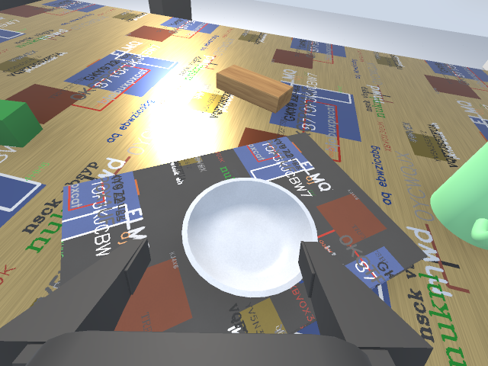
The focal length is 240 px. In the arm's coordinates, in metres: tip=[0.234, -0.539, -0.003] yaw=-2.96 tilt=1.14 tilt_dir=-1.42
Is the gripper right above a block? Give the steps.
Block: pixel (17, 123)
Where the gripper would land if it went straight down: (223, 266)
Offset right in the picture ≈ -0.195 m
Offset up in the picture ≈ 0.123 m
Picture right, in the arm's axes = (cos(yaw), sin(yaw)) = (cos(-2.96), sin(-2.96)) = (-0.984, -0.181)
Picture up, in the arm's axes = (-sin(yaw), cos(yaw)) = (0.181, -0.984)
Move = offset right * picture right + offset up * picture up = -0.195 * (-0.984, -0.181) + 0.123 * (0.181, -0.984) = (0.214, -0.086) m
New position = tip + move = (0.234, -0.539) + (0.214, -0.086) = (0.448, -0.625) m
Length of the move = sqrt(0.214^2 + (-0.086)^2) = 0.231 m
Lined up (within 0.02 m)? 0.231 >= 0.02, so no
